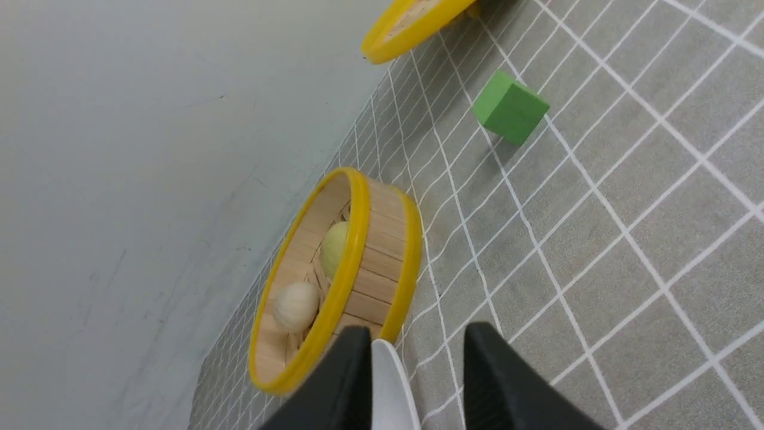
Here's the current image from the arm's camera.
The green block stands 1.4 inches high.
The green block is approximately 1.8 inches in width.
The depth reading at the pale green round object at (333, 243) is 19.0 inches.
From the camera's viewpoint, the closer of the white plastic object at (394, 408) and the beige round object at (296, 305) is the white plastic object.
